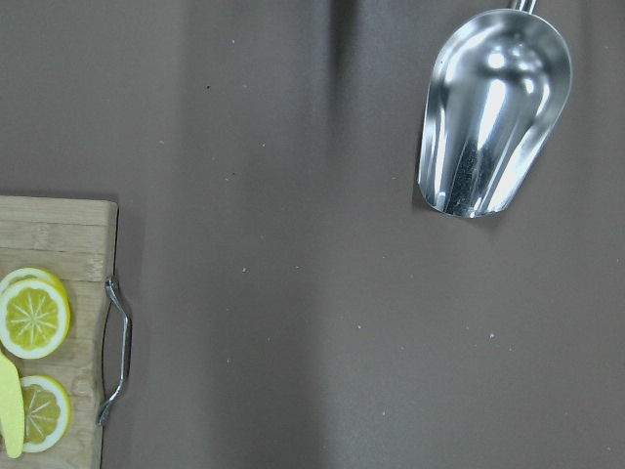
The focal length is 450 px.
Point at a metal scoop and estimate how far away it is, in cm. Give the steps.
Location: (500, 83)
Edge pixels: (431, 76), (547, 137)
Size in pixels = √((547 - 431)² + (137 - 76)²) = 131 px
True size ≈ 9.6 cm
Depth = focal length · true size / size in pixels = 450 · 9.6 / 131 = 33.0 cm
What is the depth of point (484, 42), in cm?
33.2
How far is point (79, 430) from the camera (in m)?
0.352
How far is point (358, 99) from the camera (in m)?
0.369
